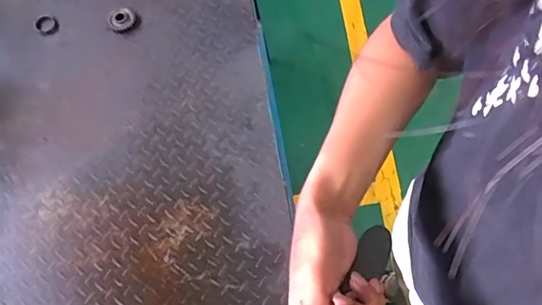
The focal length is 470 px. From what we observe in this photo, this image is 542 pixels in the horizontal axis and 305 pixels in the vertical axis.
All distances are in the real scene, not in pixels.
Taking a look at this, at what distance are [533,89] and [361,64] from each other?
216 mm

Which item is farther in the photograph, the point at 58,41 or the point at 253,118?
the point at 58,41

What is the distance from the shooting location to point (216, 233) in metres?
1.001

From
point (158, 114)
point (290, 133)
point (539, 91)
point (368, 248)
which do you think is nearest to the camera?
point (539, 91)

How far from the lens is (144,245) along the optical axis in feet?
3.343

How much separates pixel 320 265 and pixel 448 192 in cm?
17.4

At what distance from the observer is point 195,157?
42.61 inches

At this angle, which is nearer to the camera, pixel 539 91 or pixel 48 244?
pixel 539 91

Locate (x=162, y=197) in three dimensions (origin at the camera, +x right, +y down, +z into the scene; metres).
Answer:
(-0.230, 0.099, 1.051)

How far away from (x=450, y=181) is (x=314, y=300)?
0.656 feet

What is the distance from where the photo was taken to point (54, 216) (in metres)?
1.073

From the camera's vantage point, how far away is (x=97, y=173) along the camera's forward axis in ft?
3.614

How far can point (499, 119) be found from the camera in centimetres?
35.8

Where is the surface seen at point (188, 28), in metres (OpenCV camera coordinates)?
(-0.198, -0.306, 1.218)

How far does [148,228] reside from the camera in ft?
3.380

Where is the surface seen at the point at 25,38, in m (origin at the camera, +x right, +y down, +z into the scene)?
(-0.605, -0.282, 1.272)

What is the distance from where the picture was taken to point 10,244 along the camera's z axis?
1.076 meters

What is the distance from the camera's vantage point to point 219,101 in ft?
3.631

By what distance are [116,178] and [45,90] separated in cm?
31.8

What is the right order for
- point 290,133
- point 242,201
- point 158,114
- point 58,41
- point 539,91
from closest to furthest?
point 539,91 < point 242,201 < point 158,114 < point 58,41 < point 290,133

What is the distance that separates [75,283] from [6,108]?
1.692ft

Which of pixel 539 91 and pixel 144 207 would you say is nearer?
pixel 539 91

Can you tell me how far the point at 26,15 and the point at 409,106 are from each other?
1.161 metres
